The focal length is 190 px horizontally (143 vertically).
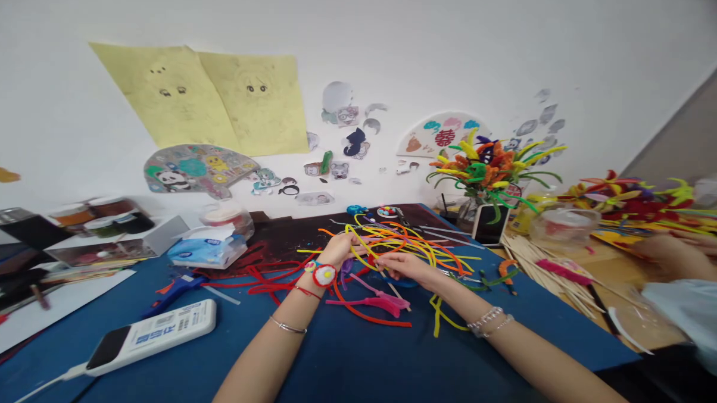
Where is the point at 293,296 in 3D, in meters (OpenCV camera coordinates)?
(-0.094, 0.182, 0.261)

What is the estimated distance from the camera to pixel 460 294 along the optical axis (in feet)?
1.03

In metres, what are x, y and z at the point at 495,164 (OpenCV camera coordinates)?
(0.287, -0.105, 0.432)

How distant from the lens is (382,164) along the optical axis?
26.48 inches

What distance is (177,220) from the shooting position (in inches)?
23.69

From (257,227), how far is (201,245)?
0.19 metres

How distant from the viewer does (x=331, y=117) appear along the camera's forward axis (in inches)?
21.15

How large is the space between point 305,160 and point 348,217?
11.61 inches

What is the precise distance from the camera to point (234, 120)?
0.48 m

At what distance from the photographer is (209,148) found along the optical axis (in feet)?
1.64

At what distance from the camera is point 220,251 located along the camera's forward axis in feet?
1.33

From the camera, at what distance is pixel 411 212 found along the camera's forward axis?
27.65 inches

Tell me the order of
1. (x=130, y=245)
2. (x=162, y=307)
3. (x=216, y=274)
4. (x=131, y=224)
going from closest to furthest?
(x=162, y=307)
(x=216, y=274)
(x=131, y=224)
(x=130, y=245)

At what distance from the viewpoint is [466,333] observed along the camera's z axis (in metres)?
0.32

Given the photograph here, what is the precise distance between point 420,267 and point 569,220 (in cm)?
47.9

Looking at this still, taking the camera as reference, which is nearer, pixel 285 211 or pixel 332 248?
pixel 332 248

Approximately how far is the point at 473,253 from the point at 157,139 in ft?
3.05

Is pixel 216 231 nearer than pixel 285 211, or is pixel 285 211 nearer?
pixel 216 231

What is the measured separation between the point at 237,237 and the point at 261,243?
0.08 m

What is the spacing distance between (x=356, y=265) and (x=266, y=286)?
0.21 metres

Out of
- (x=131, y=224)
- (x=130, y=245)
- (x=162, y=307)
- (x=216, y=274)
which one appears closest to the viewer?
(x=162, y=307)

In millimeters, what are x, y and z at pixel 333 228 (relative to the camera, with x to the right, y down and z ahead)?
(-85, 116, 608)

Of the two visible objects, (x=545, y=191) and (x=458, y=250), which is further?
(x=545, y=191)
